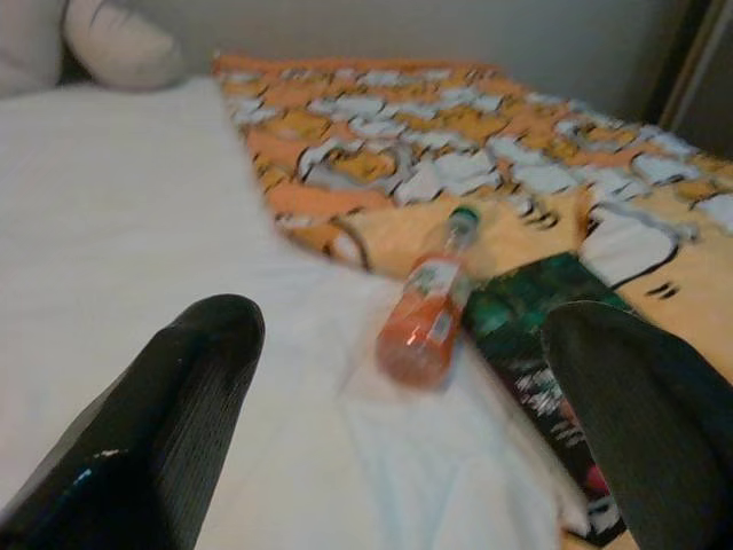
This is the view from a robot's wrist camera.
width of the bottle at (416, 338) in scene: 47 mm
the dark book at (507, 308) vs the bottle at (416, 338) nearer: the bottle
